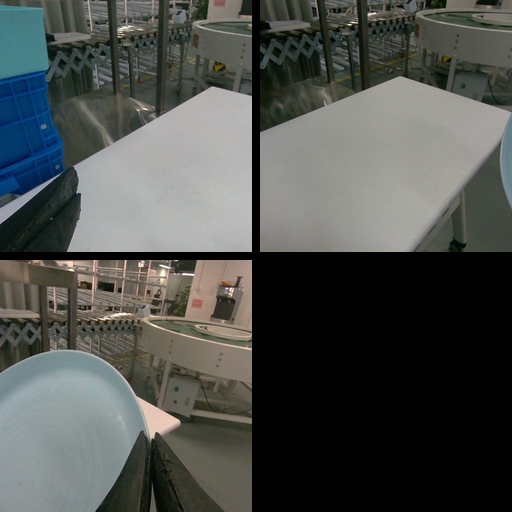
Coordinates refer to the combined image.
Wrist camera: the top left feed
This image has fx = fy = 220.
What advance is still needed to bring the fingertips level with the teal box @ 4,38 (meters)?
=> 0.285 meters
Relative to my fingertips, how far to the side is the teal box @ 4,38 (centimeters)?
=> left: 23.4 centimeters
